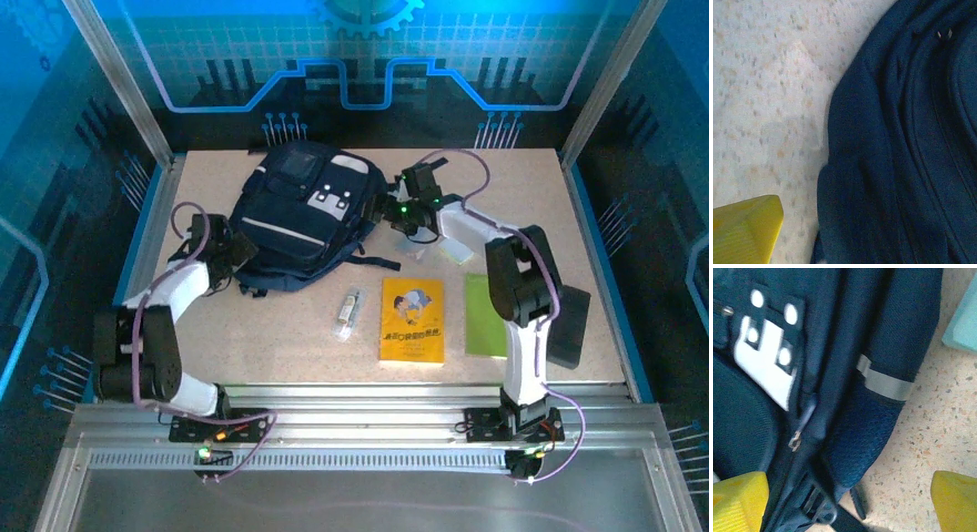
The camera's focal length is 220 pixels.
Q: does the gripper need to shift left to line up with the backpack seen at (923, 140)
Write 1 for yes and 0 for no.
A: 0
Q: remaining gripper advance to the backpack seen at (923, 140)? In inches, please.
A: approx. 2.9 inches
